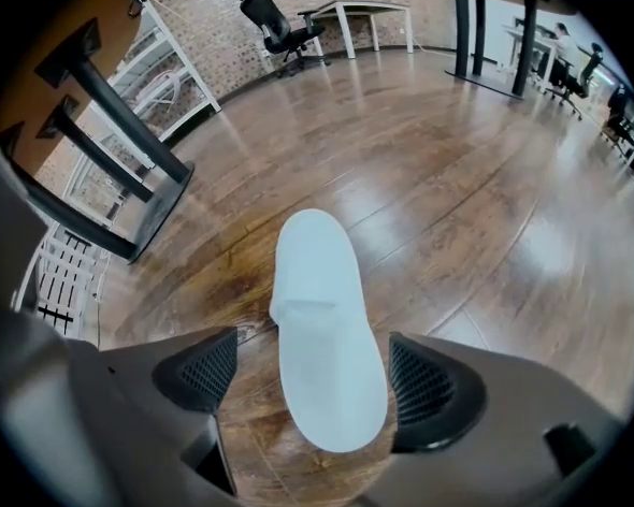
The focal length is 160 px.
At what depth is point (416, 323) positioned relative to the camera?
0.535ft

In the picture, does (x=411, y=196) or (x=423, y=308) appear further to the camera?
(x=411, y=196)

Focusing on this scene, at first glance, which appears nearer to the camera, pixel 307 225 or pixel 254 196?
pixel 307 225

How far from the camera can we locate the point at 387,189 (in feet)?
0.821

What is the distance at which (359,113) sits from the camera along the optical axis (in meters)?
0.392

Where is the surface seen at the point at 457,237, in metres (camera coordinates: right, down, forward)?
(0.198, -0.022, 0.187)

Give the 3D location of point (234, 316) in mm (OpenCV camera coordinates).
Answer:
(-127, 97, 226)

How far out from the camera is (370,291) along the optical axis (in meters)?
0.193

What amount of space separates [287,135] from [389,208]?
0.401 meters

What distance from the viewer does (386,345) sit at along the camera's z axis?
163 mm

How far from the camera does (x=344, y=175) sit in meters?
0.287

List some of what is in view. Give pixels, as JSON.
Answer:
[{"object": "white slipper", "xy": [312, 274]}]

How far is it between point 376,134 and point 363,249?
307mm

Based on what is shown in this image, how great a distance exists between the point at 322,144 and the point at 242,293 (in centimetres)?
37.4

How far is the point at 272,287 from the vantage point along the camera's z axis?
230 millimetres

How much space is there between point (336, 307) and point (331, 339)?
3.8 cm

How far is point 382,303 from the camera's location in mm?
184

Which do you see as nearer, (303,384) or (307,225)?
(303,384)
